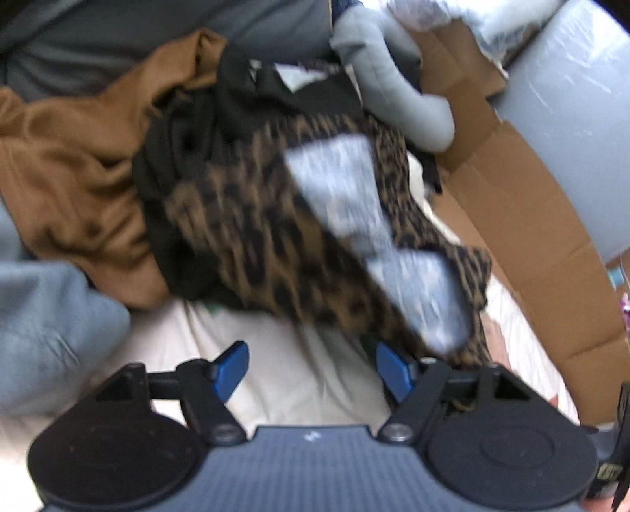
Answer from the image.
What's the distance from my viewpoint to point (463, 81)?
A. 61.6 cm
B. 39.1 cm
B

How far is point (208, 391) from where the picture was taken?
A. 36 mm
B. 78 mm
B

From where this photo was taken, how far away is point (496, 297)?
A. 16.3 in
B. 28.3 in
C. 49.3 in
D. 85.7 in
A

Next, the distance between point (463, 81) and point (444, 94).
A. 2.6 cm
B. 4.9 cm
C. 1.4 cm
B

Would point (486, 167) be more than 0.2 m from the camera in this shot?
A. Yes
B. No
A

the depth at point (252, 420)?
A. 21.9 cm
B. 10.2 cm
A

